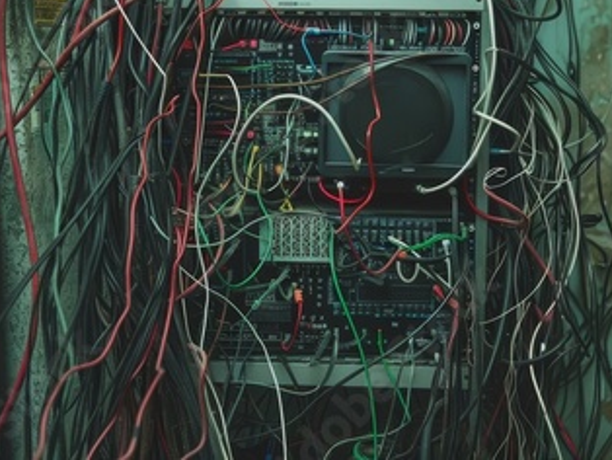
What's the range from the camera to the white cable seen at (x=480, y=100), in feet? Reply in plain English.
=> About 4.0 ft.
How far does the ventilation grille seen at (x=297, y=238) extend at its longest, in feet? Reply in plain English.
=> Roughly 0.4 ft.
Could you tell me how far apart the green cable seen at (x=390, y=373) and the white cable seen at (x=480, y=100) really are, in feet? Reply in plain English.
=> roughly 1.7 ft
